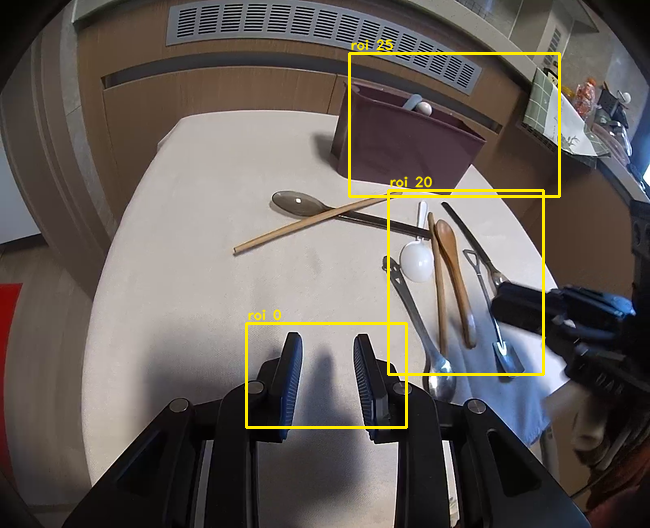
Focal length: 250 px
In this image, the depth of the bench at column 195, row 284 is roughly 17 cm.
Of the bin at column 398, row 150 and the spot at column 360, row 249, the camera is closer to the spot at column 360, row 249.
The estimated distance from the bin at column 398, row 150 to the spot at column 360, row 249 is 14 cm.
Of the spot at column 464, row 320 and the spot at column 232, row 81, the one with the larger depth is the spot at column 232, row 81.
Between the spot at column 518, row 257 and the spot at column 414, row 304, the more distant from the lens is the spot at column 518, row 257.
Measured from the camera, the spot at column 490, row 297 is 23 cm away.
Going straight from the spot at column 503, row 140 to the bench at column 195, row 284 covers 74 cm.
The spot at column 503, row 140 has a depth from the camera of 47 cm.
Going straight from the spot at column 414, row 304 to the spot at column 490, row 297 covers 11 cm.
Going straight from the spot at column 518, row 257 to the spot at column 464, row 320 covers 20 cm.
